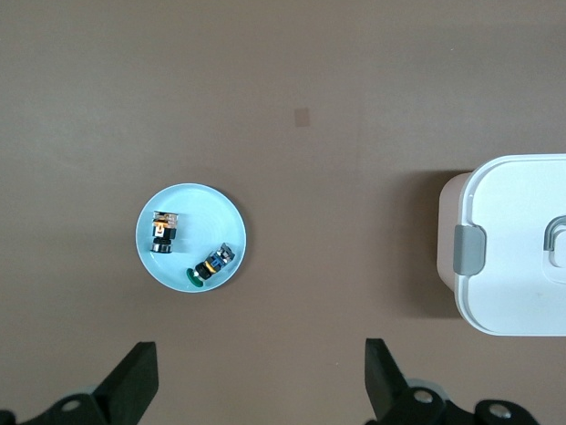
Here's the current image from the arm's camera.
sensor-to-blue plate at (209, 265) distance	57 centimetres
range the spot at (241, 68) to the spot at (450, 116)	35 centimetres
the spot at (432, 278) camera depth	61 centimetres
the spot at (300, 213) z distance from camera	60 centimetres
